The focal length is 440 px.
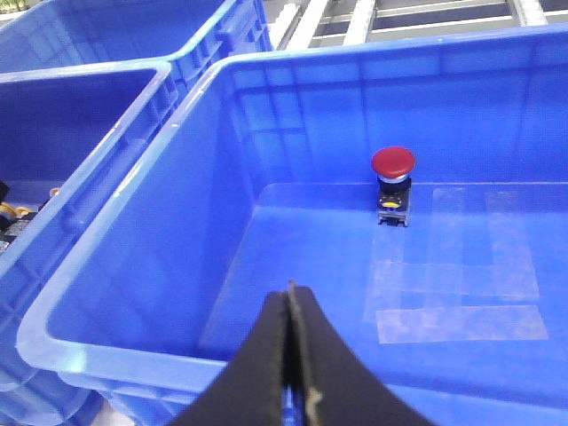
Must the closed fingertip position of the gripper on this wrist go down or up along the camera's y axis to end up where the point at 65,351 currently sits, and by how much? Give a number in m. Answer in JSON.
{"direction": "down", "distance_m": 0.041}

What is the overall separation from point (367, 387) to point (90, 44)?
932mm

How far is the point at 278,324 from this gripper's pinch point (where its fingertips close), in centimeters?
2.5

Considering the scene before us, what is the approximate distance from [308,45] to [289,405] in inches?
29.98

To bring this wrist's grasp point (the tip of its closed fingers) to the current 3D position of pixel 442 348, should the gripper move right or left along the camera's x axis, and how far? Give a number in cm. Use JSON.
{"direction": "right", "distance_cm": 12.3}

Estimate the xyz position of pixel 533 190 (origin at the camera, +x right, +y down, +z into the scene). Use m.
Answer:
(0.248, -0.012, 0.434)

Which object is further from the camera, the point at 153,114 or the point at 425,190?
the point at 425,190

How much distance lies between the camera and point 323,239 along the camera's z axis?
0.449 meters

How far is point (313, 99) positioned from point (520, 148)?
0.660ft

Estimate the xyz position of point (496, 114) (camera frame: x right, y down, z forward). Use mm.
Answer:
(194, -80, 398)

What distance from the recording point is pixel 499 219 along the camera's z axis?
41.8 centimetres

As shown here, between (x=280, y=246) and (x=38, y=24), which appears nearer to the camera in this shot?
(x=280, y=246)

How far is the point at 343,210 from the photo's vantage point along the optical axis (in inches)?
18.54

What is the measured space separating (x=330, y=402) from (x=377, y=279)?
34.7 cm

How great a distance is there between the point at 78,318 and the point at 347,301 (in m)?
0.225

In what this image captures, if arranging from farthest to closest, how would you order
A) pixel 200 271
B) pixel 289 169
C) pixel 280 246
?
pixel 289 169
pixel 280 246
pixel 200 271

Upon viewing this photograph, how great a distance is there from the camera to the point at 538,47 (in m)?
0.351

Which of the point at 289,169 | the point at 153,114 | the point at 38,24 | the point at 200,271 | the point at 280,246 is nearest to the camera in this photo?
the point at 200,271

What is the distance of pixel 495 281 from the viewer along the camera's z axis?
0.374 metres

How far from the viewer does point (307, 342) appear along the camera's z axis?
8.5 cm

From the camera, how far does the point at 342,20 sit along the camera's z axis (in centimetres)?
100.4

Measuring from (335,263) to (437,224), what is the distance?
0.108 meters

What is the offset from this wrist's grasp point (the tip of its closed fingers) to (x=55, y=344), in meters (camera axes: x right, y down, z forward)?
(-0.115, 0.039, 0.103)

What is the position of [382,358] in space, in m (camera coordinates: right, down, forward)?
(0.081, 0.125, 0.351)

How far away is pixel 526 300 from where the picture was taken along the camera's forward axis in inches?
14.05

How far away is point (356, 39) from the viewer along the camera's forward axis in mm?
825

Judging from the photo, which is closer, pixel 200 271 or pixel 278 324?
pixel 278 324
